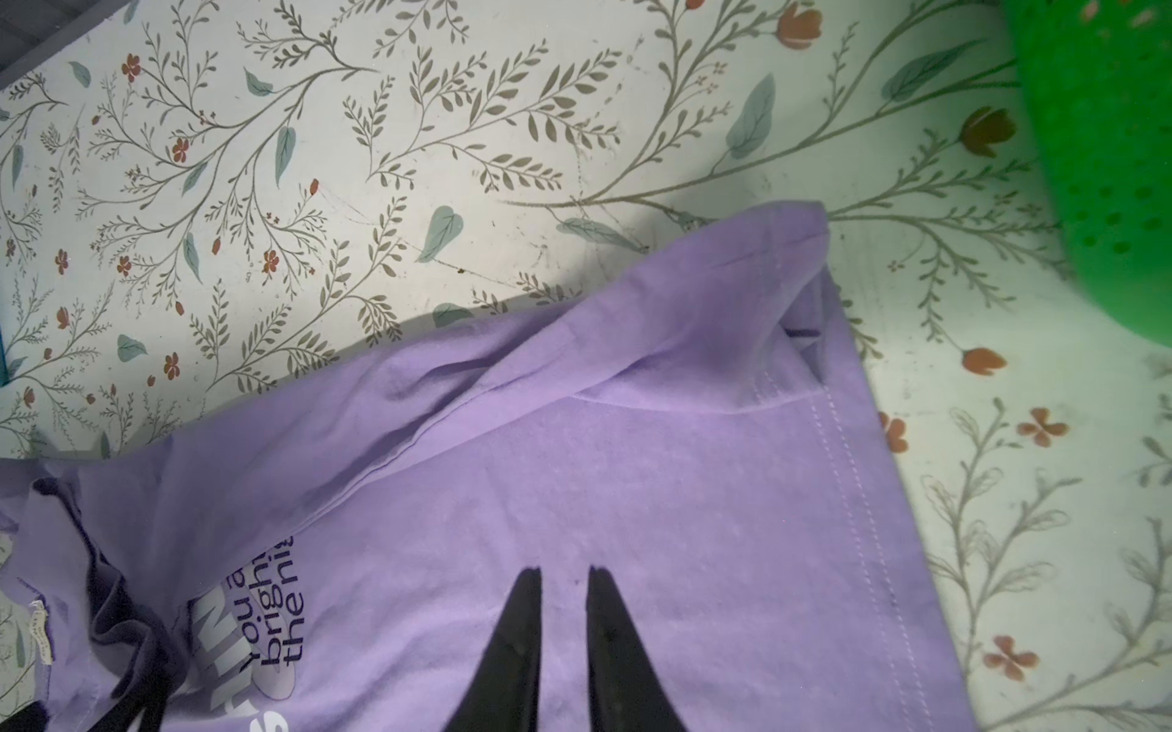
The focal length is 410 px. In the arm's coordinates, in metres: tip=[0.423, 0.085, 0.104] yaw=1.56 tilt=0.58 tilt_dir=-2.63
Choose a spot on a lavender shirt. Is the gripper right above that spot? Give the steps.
Lavender shirt: at (644, 430)
Where the gripper would land: (625, 485)
Error right in the image ≈ 0.009 m
Error up in the image ≈ 0.023 m
Image right, in the arm's axes = (cos(yaw), sin(yaw)) = (cos(1.56), sin(1.56)) = (0.011, 1.000)
Image up, in the arm's axes = (-sin(yaw), cos(yaw)) = (-1.000, 0.011)
Move = error right × image right + error up × image up = 0.009 × (0.011, 1.000) + 0.023 × (-1.000, 0.011) = (-0.023, 0.009) m
Target = tip + move = (0.423, 0.085) + (-0.023, 0.009) = (0.400, 0.094) m
Distance to move = √((-0.023)² + 0.009²) = 0.025 m
Lined up (within 0.02 m)? 0.025 ≥ 0.02, so no
